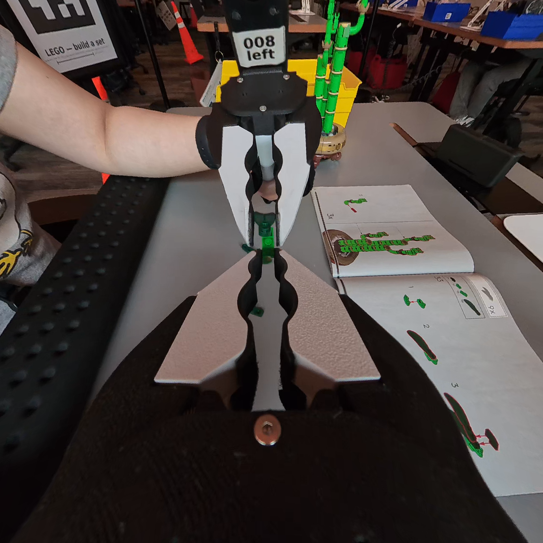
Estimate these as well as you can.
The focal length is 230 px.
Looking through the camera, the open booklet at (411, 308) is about 24.6 cm away.
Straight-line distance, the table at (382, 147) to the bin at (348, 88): 13.6 cm.
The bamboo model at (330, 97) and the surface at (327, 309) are 42.0 cm apart.
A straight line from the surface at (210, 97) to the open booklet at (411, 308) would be 140.2 cm long.
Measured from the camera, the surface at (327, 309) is 8.8 cm away.
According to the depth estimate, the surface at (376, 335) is 7.7 cm from the camera.
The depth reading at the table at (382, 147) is 49.7 cm.
